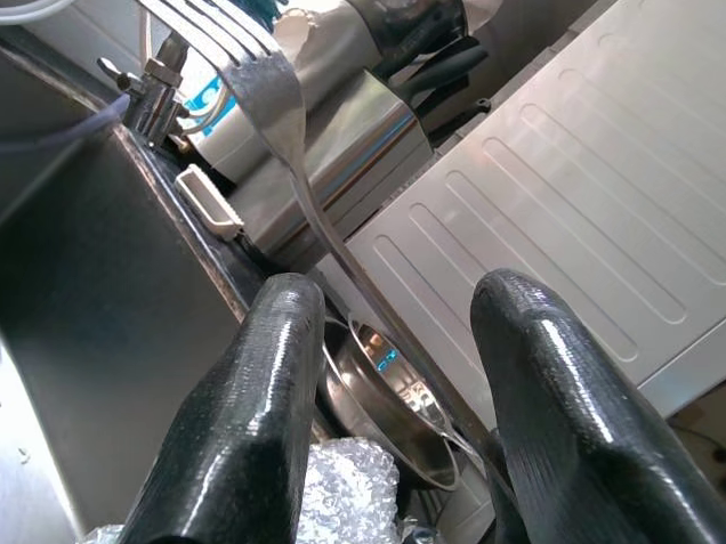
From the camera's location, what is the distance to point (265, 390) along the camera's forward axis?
6.1 cm

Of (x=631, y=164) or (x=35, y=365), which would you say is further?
(x=631, y=164)

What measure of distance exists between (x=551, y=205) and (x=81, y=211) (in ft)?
2.08

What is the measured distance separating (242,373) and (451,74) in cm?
47.7

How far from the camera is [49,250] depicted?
0.44 metres

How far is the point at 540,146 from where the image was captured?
0.73m

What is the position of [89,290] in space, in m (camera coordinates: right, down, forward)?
(-0.254, 0.017, 0.419)

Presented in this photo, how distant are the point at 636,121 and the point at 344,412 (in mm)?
660

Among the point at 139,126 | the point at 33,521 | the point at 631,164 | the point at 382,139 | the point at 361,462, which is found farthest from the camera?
the point at 631,164

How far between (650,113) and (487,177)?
0.861 ft

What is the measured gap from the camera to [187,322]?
38.2cm

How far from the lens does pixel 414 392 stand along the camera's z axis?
0.48 metres

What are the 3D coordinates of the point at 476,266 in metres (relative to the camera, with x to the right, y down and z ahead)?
(0.181, -0.009, 0.722)

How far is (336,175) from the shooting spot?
1.578ft

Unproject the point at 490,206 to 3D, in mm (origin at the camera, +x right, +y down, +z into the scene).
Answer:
(206, -105, 732)

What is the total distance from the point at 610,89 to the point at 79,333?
80.2 cm

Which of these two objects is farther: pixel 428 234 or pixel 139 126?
pixel 428 234

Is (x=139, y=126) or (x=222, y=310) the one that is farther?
(x=222, y=310)

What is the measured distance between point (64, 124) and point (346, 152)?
10.96 inches

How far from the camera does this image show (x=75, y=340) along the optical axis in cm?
41.2

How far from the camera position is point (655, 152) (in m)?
0.68

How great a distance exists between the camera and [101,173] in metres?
0.45

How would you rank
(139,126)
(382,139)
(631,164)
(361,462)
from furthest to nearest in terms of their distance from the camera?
(631,164)
(382,139)
(139,126)
(361,462)
